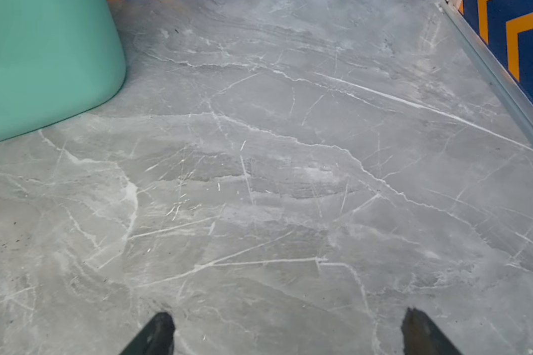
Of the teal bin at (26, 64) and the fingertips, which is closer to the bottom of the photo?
The fingertips.

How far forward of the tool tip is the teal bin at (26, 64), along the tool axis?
Approximately 22.7 cm.

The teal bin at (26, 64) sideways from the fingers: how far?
22.2 cm left.

